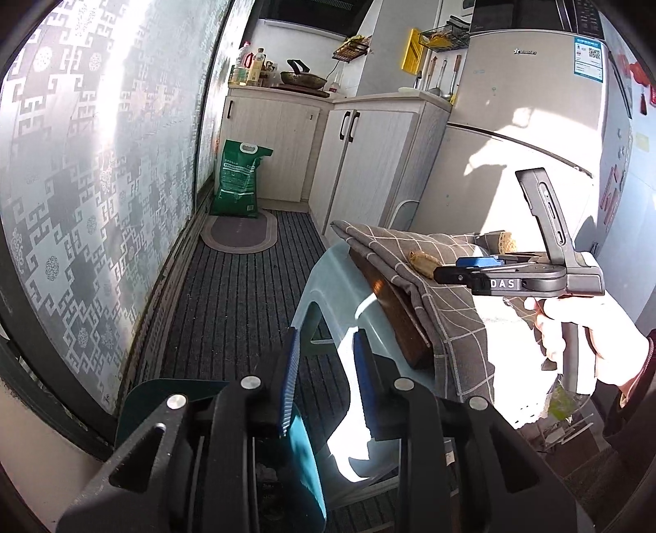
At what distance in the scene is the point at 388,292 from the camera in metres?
0.217

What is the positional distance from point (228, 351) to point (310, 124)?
4.004 ft

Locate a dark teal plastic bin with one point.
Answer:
(164, 396)

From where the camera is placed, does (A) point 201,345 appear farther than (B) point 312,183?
No

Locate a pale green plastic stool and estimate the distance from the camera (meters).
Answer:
[328,282], 0.302 meters

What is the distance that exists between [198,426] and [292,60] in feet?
5.052

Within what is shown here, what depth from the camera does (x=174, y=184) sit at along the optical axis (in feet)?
2.099

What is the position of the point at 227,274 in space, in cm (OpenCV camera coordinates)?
(-36.3, 1.2, 89.1)

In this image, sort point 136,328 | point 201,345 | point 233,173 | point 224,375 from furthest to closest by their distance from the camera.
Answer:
point 233,173, point 201,345, point 224,375, point 136,328

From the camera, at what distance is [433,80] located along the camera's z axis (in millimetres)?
1070

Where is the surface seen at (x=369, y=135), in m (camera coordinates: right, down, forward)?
(0.152, -0.470, 0.771)

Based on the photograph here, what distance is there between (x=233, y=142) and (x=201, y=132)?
419 mm

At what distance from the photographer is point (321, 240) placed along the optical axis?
1273 mm

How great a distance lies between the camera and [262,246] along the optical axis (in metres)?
1.108

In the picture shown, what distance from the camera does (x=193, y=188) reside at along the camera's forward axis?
35.12 inches

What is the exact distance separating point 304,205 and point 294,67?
34.33 inches

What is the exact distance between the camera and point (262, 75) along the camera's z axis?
1122 mm

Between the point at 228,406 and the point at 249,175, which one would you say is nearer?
the point at 228,406

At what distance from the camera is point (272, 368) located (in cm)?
9.2
